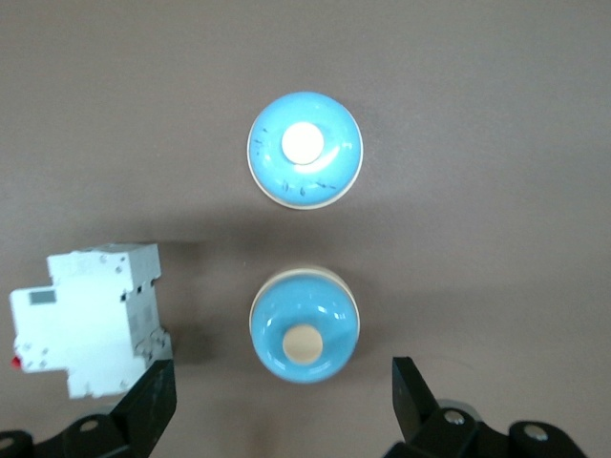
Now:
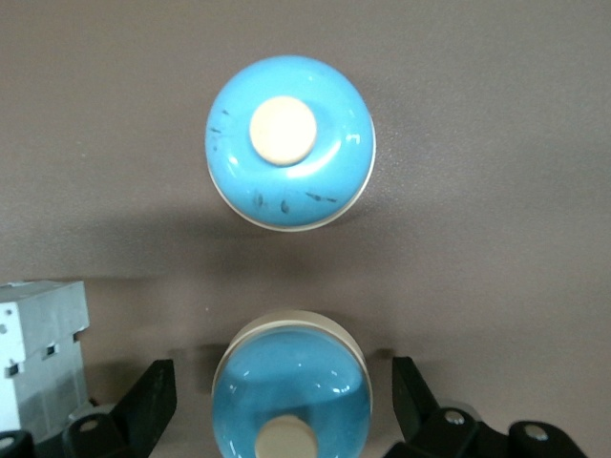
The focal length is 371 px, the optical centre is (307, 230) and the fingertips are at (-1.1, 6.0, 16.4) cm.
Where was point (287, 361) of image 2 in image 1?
[303, 294]
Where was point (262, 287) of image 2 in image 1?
[284, 248]
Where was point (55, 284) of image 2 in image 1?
[139, 245]
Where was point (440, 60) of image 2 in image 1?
[409, 90]
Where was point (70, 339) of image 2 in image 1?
[149, 283]
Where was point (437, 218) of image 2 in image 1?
[407, 201]
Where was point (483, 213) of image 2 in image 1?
[439, 198]
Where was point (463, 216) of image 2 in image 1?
[426, 200]
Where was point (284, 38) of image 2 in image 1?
[300, 74]
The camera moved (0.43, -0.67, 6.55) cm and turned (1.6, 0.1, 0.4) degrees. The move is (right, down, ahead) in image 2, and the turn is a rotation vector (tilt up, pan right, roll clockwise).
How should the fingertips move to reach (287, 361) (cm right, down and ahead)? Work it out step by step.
Match in image 1: (303, 294)
Lens distortion: small
With the camera's turn undone = (303, 294) rotated by (-1.6, -0.1, -0.4) degrees = (303, 305)
Disparity in y = 305 - 361 = -56 px
Pixels from centre = 305 - 230 = 75 px
Depth = (focal length * move down - pixels from centre * move ahead) / disparity = (371 * (-0.67) - 75 * 6.55) / (-56) = (-248.57 - 491.25) / (-56) = -739.82 / (-56) = 13.2 cm
Right of the camera = (x - centre x) * depth / focal length = (287 - 307) * 13.2 / 371 = -0.7 cm
Down from the camera = (y - centre y) * depth / focal length = (361 - 230) * 13.2 / 371 = 4.7 cm
From the fingertips = (right, down, depth) - fingertips = (-0.7, 4.7, 13.2) - (-1.1, 6.0, 16.4) = (0.4, -1.3, -3.2) cm
Would closing now pinch that exact spot? maybe
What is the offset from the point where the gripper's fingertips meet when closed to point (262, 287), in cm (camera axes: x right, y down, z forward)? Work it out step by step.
Match in image 1: (284, 248)
Lens distortion: small
With the camera's turn undone = (284, 248) rotated by (-1.6, -0.1, -0.4) degrees = (283, 259)
Disparity in y = 259 - 287 = -28 px
Pixels from centre = 259 - 230 = 29 px
Depth = (focal length * move down - pixels from centre * move ahead) / disparity = (371 * (-0.67) - 29 * 6.55) / (-28) = (-248.57 - 189.95) / (-28) = -438.52 / (-28) = 15.7 cm
Right of the camera = (x - centre x) * depth / focal length = (262 - 307) * 15.7 / 371 = -1.9 cm
Down from the camera = (y - centre y) * depth / focal length = (287 - 230) * 15.7 / 371 = 2.4 cm
From the fingertips = (right, down, depth) - fingertips = (-1.9, 2.4, 15.7) - (-1.1, 6.0, 16.4) = (-0.8, -3.6, -0.7) cm
Would closing now pinch that exact spot? no
